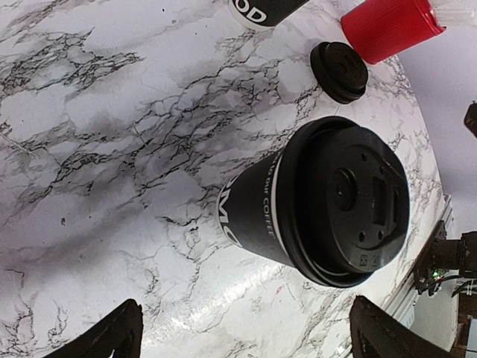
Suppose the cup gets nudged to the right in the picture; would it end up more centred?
No.

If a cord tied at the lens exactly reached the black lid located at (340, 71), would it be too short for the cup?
No.

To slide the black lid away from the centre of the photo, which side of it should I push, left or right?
Left.

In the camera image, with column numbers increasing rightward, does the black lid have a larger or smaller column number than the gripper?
Larger.

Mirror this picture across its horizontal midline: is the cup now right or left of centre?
Right.

